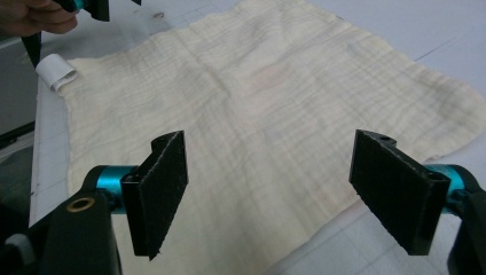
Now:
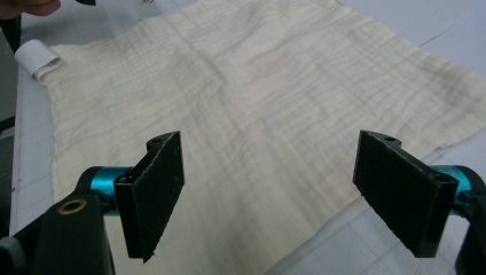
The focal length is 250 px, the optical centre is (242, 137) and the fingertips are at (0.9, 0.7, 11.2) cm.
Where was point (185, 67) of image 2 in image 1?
[191, 79]
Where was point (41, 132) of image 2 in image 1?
[58, 140]
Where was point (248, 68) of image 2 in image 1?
[251, 80]
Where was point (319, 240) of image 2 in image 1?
[313, 244]
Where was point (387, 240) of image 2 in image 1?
[379, 246]
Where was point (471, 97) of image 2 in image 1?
[463, 110]
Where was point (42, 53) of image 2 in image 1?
[61, 66]
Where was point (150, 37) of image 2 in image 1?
[160, 50]
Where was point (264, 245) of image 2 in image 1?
[261, 249]
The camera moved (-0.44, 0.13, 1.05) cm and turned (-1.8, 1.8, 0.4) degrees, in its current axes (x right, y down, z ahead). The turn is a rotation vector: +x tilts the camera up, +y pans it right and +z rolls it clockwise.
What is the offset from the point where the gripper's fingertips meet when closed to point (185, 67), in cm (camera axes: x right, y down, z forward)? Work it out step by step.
In image 1: (191, 79)
Lens distortion: small
Corrected for the turn = (191, 79) rotated by (1.8, -1.8, -0.4) degrees = (182, 71)
Disparity in y = 71 - 67 = 4 px, too small to triangulate
Estimated depth ~ 23.0 cm
Right of the camera = (x - centre x) * depth / focal length = (185 - 242) * 23.0 / 250 = -5.2 cm
Down from the camera = (y - centre y) * depth / focal length = (67 - 137) * 23.0 / 250 = -6.4 cm
From the fingertips = (right, down, depth) - fingertips = (-5.2, -6.4, 23.0) - (0.9, 0.7, 11.2) = (-6.1, -7.1, 11.8) cm
Between the fingers? no
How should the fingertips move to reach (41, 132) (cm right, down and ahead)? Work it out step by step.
In image 1: (58, 140)
Lens distortion: small
Corrected for the turn = (58, 140) rotated by (1.8, -1.8, -0.4) degrees = (46, 133)
Disparity in x = 46 - 41 = 5 px, too small to triangulate
Estimated depth ~ 20.4 cm
Right of the camera ~ -16.6 cm
Down from the camera ~ -0.4 cm
From the fingertips = (right, down, depth) - fingertips = (-16.6, -0.4, 20.4) - (0.9, 0.7, 11.2) = (-17.5, -1.1, 9.2) cm
Between the fingers? no
